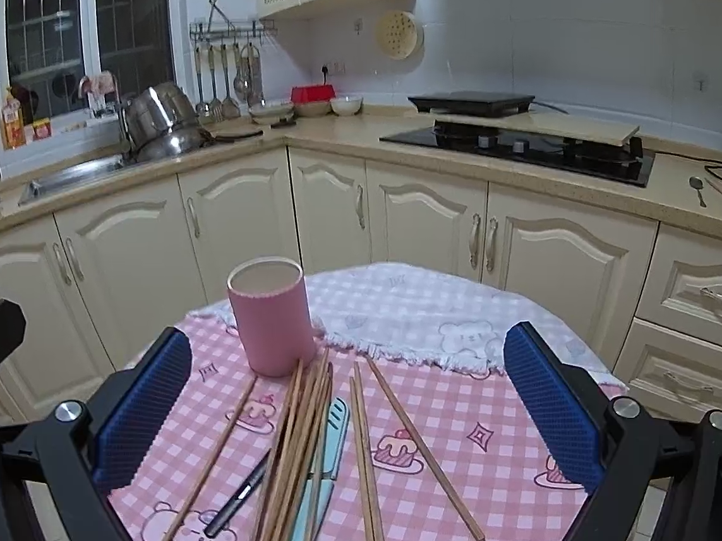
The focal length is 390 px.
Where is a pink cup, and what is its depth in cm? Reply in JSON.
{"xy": [280, 309], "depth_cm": 37.2}
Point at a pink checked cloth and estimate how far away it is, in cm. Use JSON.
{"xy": [487, 420], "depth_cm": 31.6}
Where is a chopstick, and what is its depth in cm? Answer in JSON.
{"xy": [424, 451], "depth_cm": 29.0}
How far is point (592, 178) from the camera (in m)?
0.709
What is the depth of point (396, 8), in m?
1.501
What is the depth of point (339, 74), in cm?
190.1
